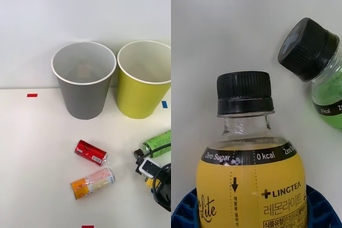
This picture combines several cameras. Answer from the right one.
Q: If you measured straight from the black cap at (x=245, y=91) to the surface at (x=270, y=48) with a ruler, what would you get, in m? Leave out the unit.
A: 0.058
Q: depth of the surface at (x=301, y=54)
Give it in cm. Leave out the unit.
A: 11.5
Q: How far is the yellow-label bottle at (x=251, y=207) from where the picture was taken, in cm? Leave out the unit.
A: 9.3
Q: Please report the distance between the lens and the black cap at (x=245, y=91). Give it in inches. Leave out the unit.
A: 4.3
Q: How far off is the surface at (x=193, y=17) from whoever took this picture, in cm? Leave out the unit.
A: 13.3
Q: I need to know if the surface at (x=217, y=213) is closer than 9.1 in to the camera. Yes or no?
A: Yes.
